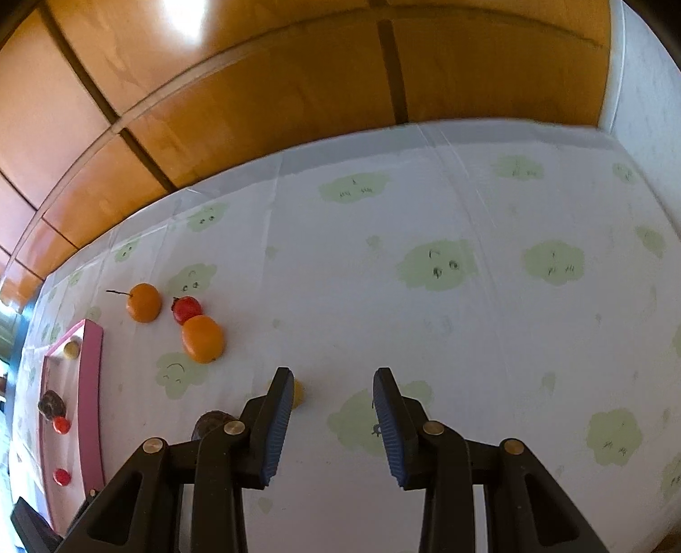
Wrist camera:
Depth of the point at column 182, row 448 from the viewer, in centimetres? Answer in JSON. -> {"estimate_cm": 6.1}
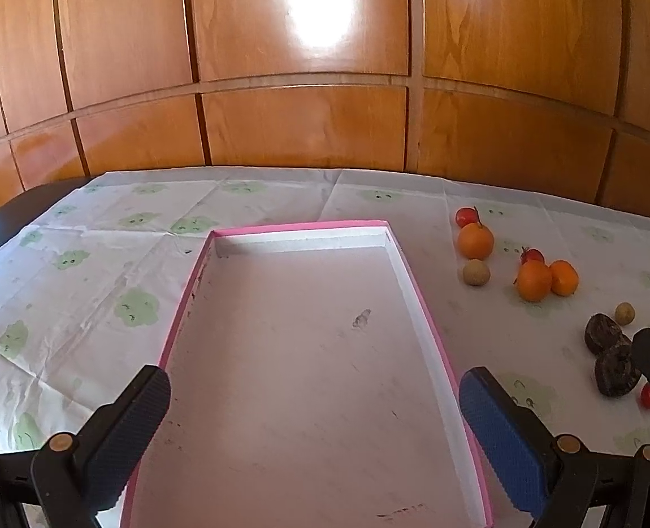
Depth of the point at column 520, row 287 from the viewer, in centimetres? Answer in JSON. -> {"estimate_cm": 29.7}
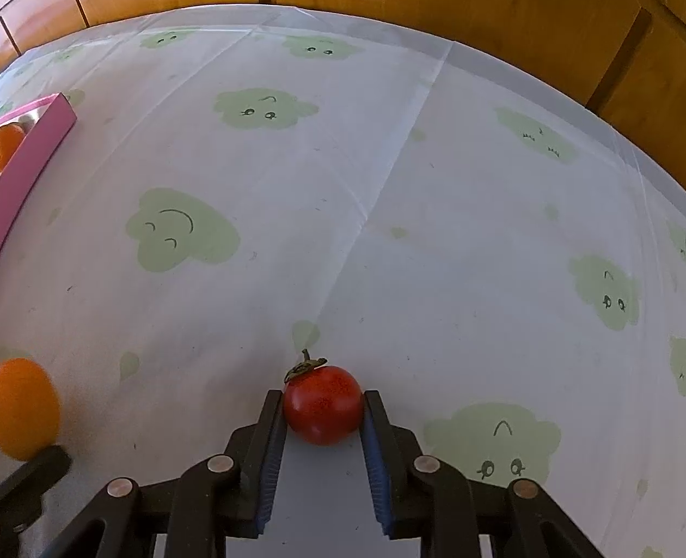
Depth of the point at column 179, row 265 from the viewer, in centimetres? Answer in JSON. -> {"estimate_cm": 13.8}
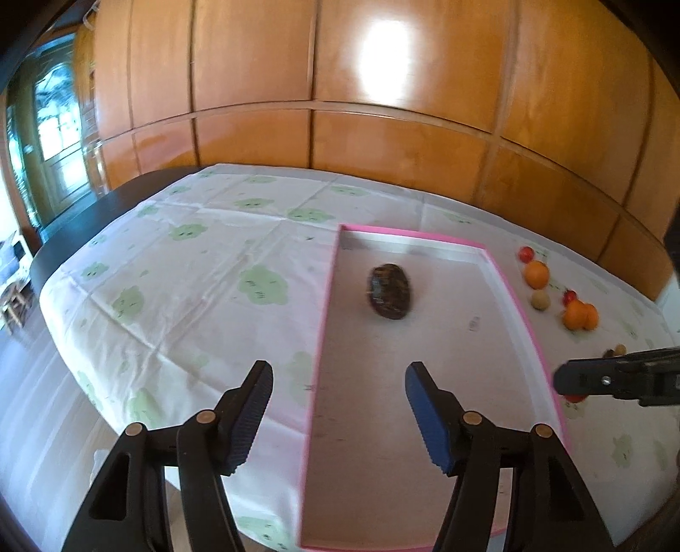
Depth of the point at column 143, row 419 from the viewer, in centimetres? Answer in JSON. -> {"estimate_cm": 14.3}
